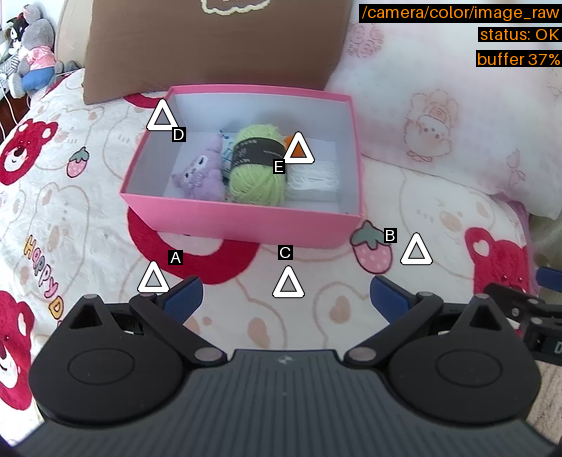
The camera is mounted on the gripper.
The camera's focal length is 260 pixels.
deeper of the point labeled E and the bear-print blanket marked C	The point labeled E.
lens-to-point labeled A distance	31.6cm.
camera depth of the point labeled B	35.8cm.
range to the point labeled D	33.2cm.
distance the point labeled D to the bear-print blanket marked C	29.4cm.
